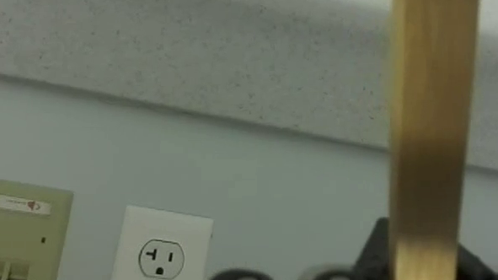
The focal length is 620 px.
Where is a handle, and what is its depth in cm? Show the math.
Pixel: (433, 64)
Edge pixels: (389, 125), (468, 132)
Size in the image = √((468 - 389)² + (132 - 125)²) = 79 px
Real size ≈ 1.6 cm
Distance = focal length × real size / size in the image = 620 × 1.6 / 79 = 12.6 cm
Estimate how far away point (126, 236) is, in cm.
47.2
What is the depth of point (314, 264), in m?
0.497
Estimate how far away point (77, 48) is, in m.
0.468
